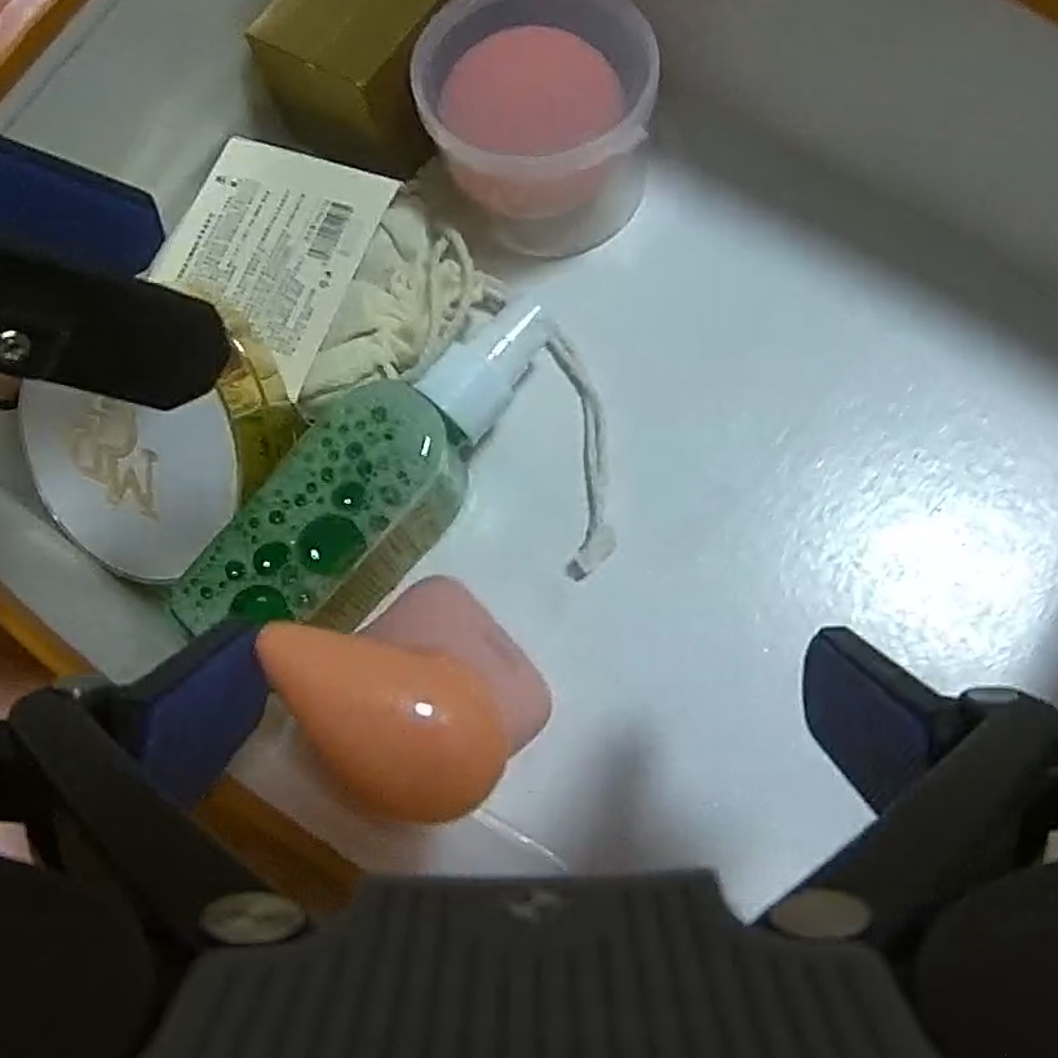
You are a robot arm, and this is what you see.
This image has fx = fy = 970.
Suppose a detector swapped the horizontal pixel positions of the pink sponge @ x=539, y=105 and the labelled packet @ x=275, y=242, with x growing rightward. Would the x-value it gives the labelled packet @ x=275, y=242 be too large or too small?

Too large.

For a person standing where the camera is and facing the same way, which hand, left or right, is nearer to the gold box @ x=358, y=12?

Left.

If the hand sits mid-frame, which side of it, left or right, has more room to spare because of the green spray bottle @ x=349, y=501?

Right.

If the arm must approach the green spray bottle @ x=349, y=501 from the side without crossing over the white round compact @ x=128, y=466 in the image, should it come from the right or left?

Right.

If the white round compact @ x=128, y=466 were knocked straight sideways toward the closer of the photo's left and right edges, which edge would it head for, right or left?

Left.

